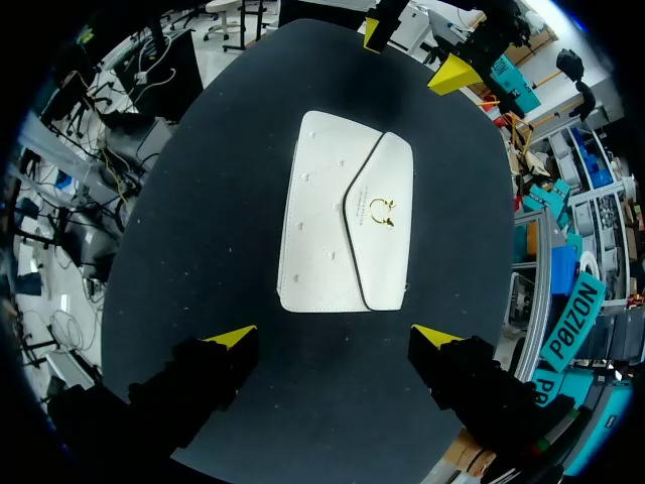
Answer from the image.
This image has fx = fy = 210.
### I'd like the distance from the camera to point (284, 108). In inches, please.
approx. 9.9 in

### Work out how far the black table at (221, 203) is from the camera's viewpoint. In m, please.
approx. 0.218 m

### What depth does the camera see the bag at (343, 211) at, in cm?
approx. 19.7 cm

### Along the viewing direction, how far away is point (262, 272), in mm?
approx. 224 mm

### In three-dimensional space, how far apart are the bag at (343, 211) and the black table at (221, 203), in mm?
approx. 141 mm

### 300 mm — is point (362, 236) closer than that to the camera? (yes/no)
yes

